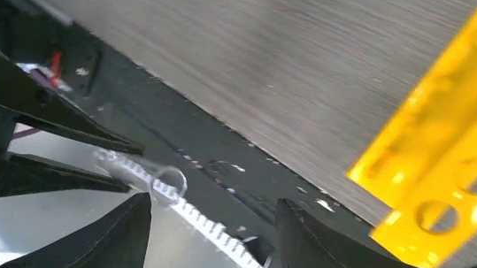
1. teleop check: sideways distance from claw to the yellow holed rack @ [438, 144] (centimeters)?
Right by 16.5 cm
2. Approach-axis distance from fingertips to the yellow holed rack @ [438, 144], please. In centimeters, please.
9.1 cm
